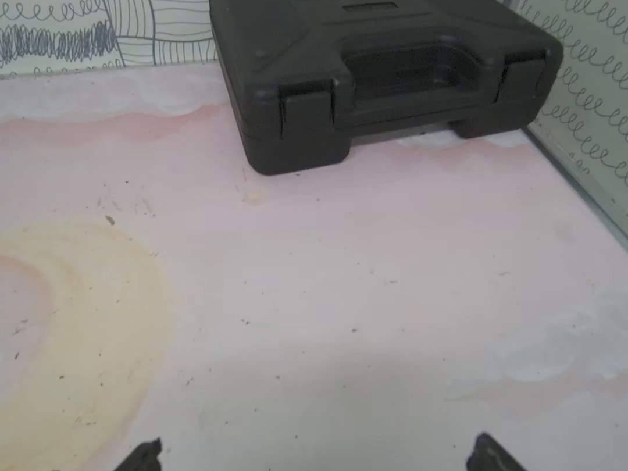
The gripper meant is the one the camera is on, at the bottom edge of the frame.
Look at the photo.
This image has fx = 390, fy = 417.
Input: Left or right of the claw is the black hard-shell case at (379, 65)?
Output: Right.
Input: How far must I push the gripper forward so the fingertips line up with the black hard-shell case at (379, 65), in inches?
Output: 9.8 in.
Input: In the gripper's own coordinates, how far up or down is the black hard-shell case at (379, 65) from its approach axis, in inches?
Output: Up by 2.6 in.
